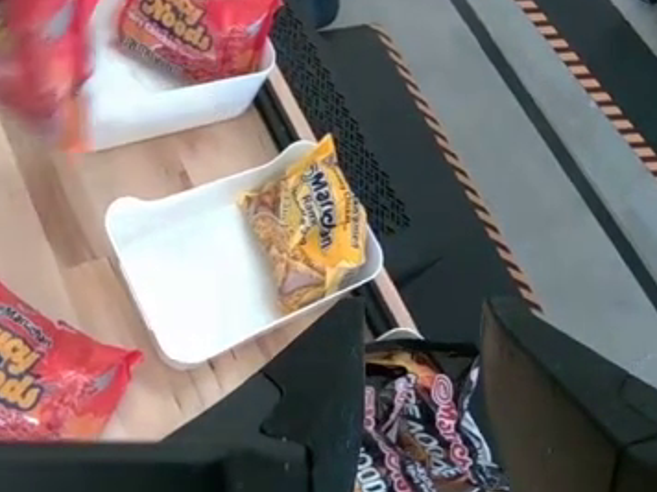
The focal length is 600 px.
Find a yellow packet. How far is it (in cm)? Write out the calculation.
Position in the image: (307, 212)
Endpoints: (262, 245), (358, 202)
Apparent span = √((358 − 262)² + (245 − 202)²) = 105 px
Real span ≈ 9.5 cm
Distance from the camera = focal length × real span ÷ apparent span = 600 × 9.5 ÷ 105 = 54.3 cm
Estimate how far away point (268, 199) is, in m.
0.529
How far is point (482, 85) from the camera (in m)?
1.985
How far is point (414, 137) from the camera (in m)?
1.749
